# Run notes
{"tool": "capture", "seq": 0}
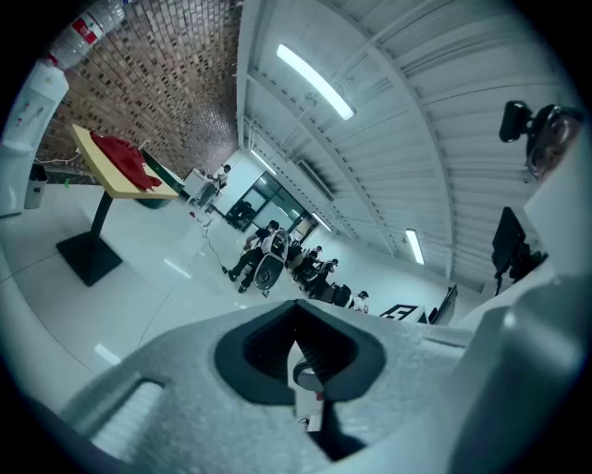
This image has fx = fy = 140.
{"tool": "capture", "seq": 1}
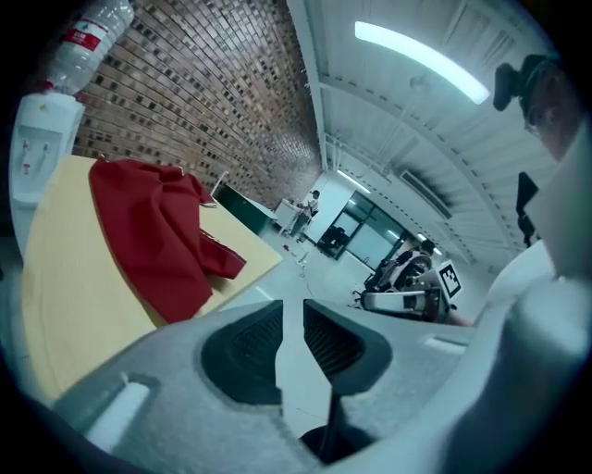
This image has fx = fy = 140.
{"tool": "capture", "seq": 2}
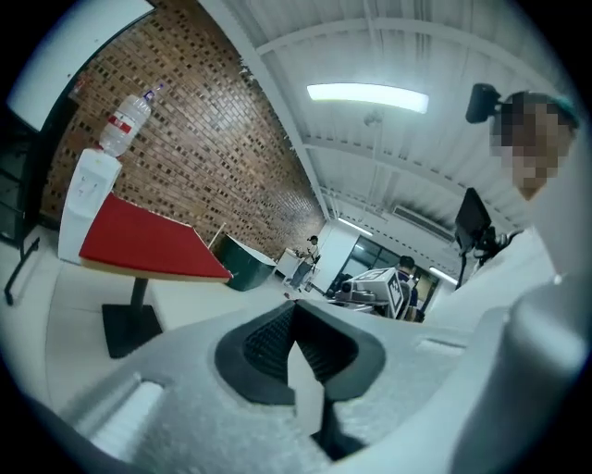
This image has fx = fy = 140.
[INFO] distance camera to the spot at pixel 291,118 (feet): 6.2
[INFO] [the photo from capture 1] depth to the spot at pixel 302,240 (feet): 14.0
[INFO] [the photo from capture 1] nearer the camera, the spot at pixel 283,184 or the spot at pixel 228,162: spot at pixel 228,162
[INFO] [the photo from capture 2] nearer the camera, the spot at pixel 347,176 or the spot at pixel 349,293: spot at pixel 349,293
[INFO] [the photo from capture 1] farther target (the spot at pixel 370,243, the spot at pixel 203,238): spot at pixel 370,243
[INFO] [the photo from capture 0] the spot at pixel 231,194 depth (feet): 14.3
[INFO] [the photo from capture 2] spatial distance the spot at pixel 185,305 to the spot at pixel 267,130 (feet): 7.7
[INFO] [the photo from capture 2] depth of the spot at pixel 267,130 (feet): 5.6
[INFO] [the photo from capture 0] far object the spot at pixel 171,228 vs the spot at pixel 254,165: spot at pixel 254,165
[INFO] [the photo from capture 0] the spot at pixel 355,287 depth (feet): 13.5
